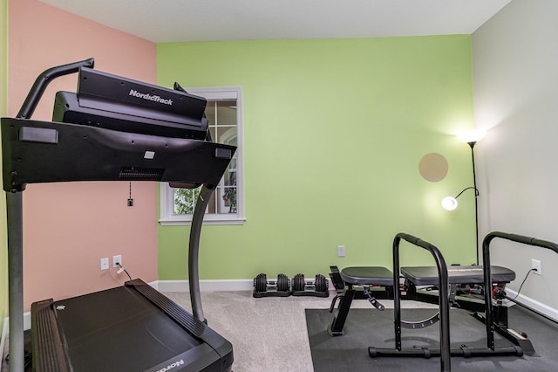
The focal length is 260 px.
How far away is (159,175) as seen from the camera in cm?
132

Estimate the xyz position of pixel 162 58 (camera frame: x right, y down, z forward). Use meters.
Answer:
(-1.34, -1.47, 2.99)

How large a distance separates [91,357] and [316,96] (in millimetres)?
2901

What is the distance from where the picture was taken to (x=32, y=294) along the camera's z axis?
224 centimetres

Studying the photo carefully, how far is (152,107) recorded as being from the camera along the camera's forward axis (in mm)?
1217

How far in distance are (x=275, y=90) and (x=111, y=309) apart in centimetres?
257

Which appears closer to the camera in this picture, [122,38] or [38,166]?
[38,166]

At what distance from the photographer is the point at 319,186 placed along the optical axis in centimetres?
300

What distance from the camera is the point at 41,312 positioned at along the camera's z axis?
70.3 inches

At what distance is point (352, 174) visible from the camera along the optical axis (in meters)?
3.00

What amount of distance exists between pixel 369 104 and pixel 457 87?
3.35 feet

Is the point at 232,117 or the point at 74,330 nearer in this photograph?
the point at 74,330

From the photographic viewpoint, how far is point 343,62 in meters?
3.01

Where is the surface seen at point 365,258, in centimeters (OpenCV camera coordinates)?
(98, 83, 296)

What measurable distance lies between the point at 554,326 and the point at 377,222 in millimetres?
1576

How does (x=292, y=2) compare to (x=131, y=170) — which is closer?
(x=131, y=170)

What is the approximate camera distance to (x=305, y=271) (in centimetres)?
298

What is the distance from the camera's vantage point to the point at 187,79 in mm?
3004

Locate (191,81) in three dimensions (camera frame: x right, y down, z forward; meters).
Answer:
(-1.01, -1.20, 3.00)

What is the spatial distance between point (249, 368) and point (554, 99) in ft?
10.5

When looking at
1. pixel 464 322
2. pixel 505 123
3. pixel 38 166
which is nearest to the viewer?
pixel 38 166

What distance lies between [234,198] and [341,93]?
5.77 feet

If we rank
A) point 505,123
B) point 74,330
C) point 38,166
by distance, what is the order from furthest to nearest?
point 505,123
point 74,330
point 38,166
